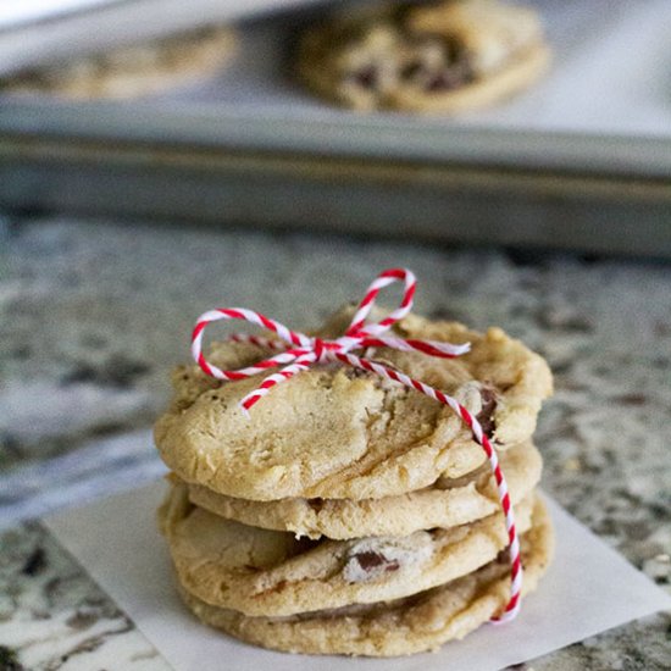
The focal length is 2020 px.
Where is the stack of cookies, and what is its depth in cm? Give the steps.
Location: (353, 497)
Opposite edges: (162, 530), (539, 460)
Apparent size = √((539 − 162)² + (530 − 460)²) = 383 px
Real size ≈ 8.1 cm
Depth = focal length × real size / apparent size = 2020 × 8.1 / 383 = 42.7 cm
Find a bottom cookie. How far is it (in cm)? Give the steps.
Location: (393, 616)
Opposite edges: (206, 624), (543, 572)
Apparent size = √((543 − 206)² + (624 − 572)²) = 341 px
Real size ≈ 7.2 cm
Depth = focal length × real size / apparent size = 2020 × 7.2 / 341 = 42.7 cm
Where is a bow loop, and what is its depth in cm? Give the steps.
Location: (372, 297)
Opposite edges: (354, 336), (411, 271)
Apparent size = √((411 − 354)² + (336 − 271)²) = 86 px
Real size ≈ 1.9 cm
Depth = focal length × real size / apparent size = 2020 × 1.9 / 86 = 44.6 cm
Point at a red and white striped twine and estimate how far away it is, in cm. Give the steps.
Location: (340, 351)
Opposite edges: (221, 308), (519, 542)
Apparent size = √((519 − 221)² + (542 − 308)²) = 379 px
Real size ≈ 8.3 cm
Depth = focal length × real size / apparent size = 2020 × 8.3 / 379 = 44.2 cm
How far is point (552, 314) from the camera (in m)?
0.592
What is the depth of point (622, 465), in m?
0.504
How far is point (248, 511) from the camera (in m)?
0.421
